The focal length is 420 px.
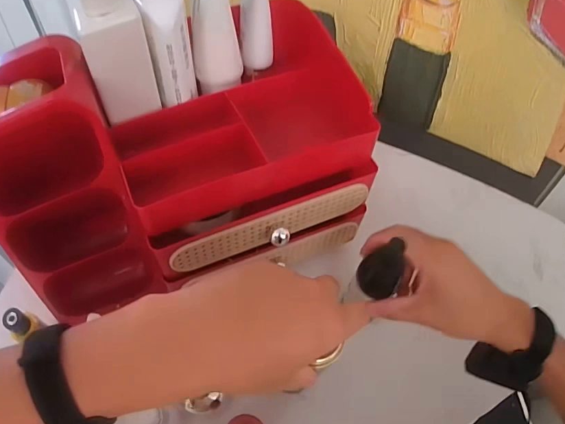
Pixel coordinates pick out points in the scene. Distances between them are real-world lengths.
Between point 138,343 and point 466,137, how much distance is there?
751 mm

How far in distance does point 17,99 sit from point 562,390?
20.31 inches

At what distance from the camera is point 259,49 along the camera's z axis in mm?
401

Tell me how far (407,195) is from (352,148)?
211mm

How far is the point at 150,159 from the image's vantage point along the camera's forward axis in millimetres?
352

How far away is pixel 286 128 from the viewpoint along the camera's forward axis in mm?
374

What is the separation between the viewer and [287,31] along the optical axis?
0.41 metres

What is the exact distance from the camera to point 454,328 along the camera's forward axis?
1.054 ft

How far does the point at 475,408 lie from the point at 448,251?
220 millimetres

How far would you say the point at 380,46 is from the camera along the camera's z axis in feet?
2.42

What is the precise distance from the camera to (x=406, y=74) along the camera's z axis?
2.440 ft

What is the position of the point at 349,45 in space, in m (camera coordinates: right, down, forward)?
(0.135, -0.316, 0.750)

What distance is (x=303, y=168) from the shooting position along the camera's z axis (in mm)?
368

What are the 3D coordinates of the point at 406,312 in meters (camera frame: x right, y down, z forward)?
(0.109, 0.083, 0.347)

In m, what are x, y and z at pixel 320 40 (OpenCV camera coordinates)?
(0.042, -0.170, 0.393)

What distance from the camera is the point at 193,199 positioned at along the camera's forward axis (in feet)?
1.10
